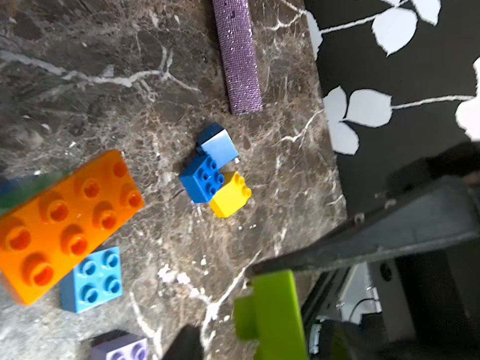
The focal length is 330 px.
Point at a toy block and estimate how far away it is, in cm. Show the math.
Pixel: (41, 238)
Opposite edges: (42, 191), (85, 255)
Size in pixels = √((85 − 42)² + (255 − 191)²) = 77 px
Actual size ≈ 3.1 cm
Distance from the camera = focal length × actual size ÷ size in pixels = 330 × 3.1 ÷ 77 = 13.3 cm
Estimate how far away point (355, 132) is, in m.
0.721
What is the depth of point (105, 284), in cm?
22.2
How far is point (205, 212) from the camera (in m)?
0.339
